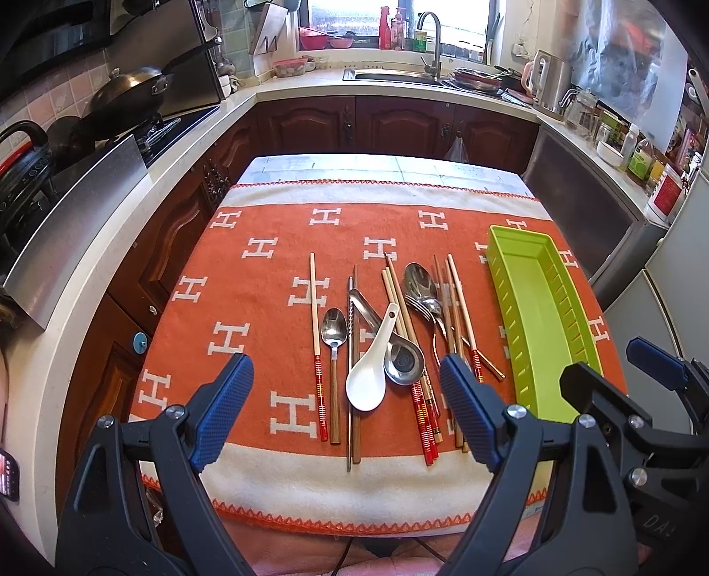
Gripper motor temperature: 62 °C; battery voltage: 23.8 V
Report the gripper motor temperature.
The gripper motor temperature is 62 °C.
which of the spot at (141, 412) and the orange towel seen at (248, 275) does the camera see from farther away
Answer in JSON.
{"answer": "orange towel seen at (248, 275)"}
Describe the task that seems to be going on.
Someone seems to be about to sort the chopsticks and spoons into the green basket.
Report the depth value at the fork seen at (419, 307). Give it in cm. Answer in JSON.
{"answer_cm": 30.9}
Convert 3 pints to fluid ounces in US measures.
48 US fluid ounces
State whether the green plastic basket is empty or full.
The green basket is empty.
Estimate how far from the lens the tray seen at (531, 305) is. Give it in cm. Answer in JSON.
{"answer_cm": 31.4}
Depth estimate for the steel soup spoon seen at (401, 361), please. Give it in cm. Answer in JSON.
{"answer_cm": 26.3}
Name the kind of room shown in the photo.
It is a kitchen.
